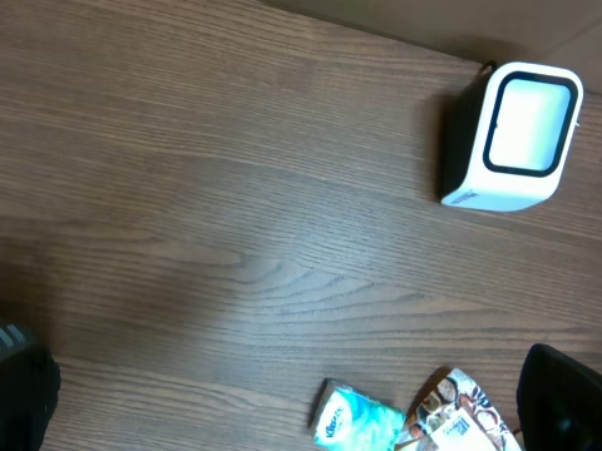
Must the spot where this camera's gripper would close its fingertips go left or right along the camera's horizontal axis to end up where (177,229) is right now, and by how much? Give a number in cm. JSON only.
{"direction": "left", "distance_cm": 10.8}

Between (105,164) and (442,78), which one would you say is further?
(442,78)

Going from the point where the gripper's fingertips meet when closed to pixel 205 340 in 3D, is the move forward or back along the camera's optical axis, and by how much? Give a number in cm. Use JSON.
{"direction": "forward", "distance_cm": 27.9}

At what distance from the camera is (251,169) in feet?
1.300

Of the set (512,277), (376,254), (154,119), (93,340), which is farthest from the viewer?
(512,277)

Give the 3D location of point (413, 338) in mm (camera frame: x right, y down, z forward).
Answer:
(110, 112, 413)

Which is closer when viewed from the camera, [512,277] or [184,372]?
[184,372]

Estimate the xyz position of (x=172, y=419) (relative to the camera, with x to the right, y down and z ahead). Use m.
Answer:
(-0.118, 0.178, 0.362)

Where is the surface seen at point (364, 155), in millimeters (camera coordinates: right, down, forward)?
(63, -70, 420)

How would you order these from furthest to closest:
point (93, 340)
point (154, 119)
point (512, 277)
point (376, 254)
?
point (512, 277)
point (376, 254)
point (154, 119)
point (93, 340)

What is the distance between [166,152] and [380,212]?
0.719ft

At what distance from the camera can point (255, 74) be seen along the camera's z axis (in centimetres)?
40.5

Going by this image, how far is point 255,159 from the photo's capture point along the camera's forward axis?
1.305 feet

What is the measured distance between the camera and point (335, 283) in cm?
40.3

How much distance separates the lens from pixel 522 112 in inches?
14.35

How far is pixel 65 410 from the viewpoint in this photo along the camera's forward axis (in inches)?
13.56

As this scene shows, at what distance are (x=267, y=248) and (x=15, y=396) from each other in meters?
0.318

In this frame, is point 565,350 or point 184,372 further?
point 565,350

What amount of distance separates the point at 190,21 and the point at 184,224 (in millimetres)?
204

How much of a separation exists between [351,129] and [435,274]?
0.170 meters

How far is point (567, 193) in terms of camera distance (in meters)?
0.461

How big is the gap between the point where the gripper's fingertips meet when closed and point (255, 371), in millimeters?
305

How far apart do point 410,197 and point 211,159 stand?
0.204m

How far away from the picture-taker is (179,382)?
1.200ft

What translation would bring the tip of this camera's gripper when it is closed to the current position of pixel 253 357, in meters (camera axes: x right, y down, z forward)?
(-0.035, 0.091, 0.286)

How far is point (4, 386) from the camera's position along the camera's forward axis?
0.073 m

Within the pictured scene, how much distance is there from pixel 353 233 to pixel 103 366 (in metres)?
0.266
